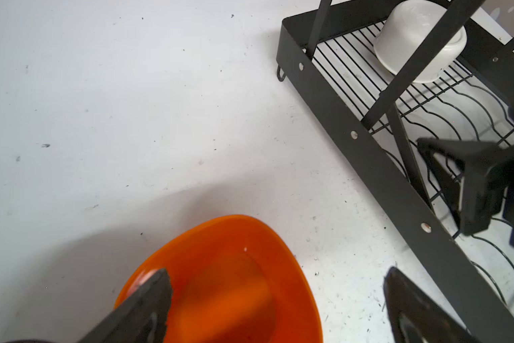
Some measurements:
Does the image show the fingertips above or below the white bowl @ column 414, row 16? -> below
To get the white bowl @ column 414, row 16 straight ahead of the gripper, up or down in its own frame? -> up
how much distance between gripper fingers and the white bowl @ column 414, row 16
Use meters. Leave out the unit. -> 0.346
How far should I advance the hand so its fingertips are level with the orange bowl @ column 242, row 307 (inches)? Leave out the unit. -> 2.2
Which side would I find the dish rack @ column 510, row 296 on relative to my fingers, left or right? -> right
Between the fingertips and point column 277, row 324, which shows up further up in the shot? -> the fingertips
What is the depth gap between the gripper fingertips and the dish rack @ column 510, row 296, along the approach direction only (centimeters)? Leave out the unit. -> 7.7
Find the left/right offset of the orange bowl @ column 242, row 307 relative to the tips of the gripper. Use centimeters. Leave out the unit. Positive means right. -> -2.8
